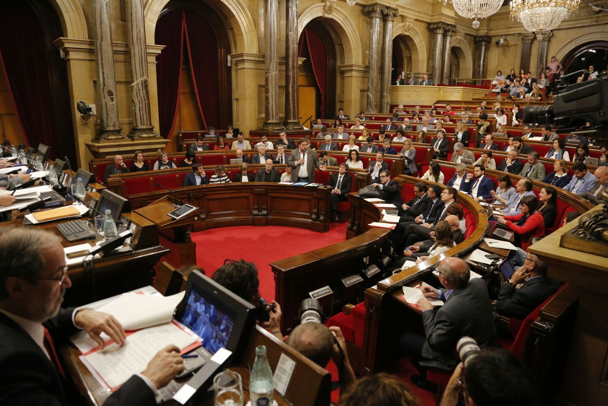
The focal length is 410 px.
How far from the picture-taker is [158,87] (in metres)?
10.9

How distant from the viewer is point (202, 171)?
671 cm

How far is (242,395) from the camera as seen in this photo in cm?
117

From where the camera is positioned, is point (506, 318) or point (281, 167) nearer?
point (506, 318)

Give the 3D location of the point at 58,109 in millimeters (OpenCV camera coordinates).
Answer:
(-5505, -2093, 9148)

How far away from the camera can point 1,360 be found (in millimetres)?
1042

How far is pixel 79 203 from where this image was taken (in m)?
3.56

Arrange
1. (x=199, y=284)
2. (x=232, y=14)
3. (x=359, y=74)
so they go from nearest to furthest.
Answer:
(x=199, y=284), (x=232, y=14), (x=359, y=74)

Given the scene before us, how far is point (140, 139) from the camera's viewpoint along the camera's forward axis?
28.7ft

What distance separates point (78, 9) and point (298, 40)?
5.99 meters

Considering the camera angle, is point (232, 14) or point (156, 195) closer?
point (156, 195)

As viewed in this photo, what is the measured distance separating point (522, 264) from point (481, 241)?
367 millimetres

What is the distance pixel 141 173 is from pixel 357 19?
10.5 m

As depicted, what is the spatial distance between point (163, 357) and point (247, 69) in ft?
35.9

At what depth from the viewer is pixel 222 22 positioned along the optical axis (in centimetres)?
1137

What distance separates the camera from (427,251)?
428 cm

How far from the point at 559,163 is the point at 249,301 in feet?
19.2

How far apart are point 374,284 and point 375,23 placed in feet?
40.6

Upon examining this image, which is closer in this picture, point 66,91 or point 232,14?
point 66,91

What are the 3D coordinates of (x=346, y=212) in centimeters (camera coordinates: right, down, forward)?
(75, 16, 712)

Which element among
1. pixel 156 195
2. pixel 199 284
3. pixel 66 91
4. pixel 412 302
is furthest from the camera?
pixel 66 91

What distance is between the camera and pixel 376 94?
14.7m

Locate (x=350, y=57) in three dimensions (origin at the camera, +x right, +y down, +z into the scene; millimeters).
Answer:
(1643, -5122, 14391)
